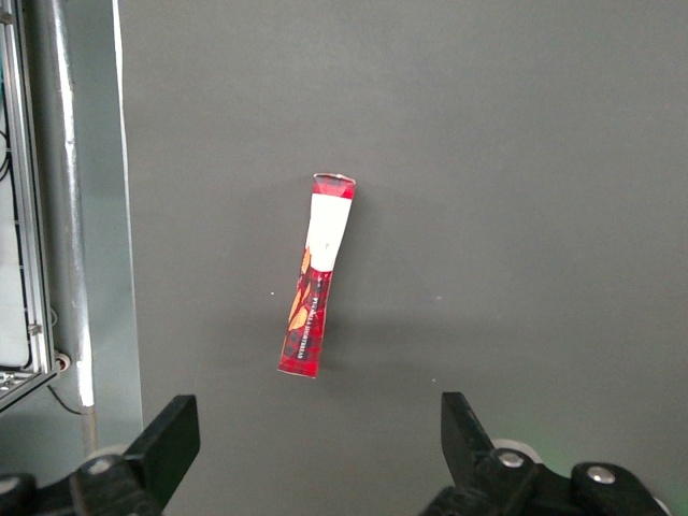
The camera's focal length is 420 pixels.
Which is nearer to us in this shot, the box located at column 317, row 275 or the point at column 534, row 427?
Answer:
box located at column 317, row 275
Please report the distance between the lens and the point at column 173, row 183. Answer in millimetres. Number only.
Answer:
499
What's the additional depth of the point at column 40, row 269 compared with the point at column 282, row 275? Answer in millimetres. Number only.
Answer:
684
